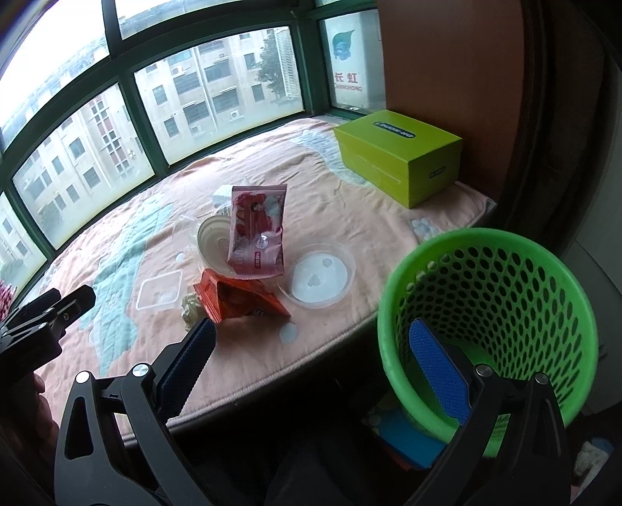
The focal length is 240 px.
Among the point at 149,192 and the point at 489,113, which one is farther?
the point at 149,192

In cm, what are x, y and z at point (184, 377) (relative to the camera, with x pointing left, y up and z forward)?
(5.0, -4.9, 7.3)

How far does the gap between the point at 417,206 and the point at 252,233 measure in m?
0.26

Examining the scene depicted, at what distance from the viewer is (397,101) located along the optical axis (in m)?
0.41

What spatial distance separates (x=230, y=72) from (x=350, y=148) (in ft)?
1.90

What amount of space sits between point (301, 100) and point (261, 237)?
2.555ft

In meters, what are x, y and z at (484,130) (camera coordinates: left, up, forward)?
(-0.287, 0.202, 0.287)

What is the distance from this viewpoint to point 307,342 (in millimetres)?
240

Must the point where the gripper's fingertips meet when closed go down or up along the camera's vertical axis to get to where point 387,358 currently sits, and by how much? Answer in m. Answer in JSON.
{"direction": "down", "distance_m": 0.051}

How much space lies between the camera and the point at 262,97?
736 mm

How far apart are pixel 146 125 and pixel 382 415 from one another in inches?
37.77

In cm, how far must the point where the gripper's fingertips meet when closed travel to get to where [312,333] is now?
12.7

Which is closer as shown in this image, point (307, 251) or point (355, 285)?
point (355, 285)

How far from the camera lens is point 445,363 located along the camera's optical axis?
0.07 metres

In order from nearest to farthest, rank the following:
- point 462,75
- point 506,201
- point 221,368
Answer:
point 221,368, point 462,75, point 506,201

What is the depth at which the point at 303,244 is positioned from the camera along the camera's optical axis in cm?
34.2

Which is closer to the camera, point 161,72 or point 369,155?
point 369,155

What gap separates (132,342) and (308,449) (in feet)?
0.95

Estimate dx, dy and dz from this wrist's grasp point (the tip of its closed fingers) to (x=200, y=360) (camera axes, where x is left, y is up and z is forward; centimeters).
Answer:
(5.0, -1.1, -4.1)

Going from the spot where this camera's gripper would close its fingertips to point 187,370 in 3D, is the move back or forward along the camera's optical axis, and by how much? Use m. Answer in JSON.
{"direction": "back", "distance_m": 0.053}

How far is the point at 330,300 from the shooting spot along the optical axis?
0.27 m

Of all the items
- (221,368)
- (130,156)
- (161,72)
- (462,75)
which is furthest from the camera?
(130,156)

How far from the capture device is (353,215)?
36.7cm

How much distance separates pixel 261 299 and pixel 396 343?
0.14 metres

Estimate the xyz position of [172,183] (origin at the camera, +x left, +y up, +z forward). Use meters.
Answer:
(0.430, 0.208, 0.619)

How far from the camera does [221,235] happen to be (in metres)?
0.32

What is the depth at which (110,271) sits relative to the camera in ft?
1.26
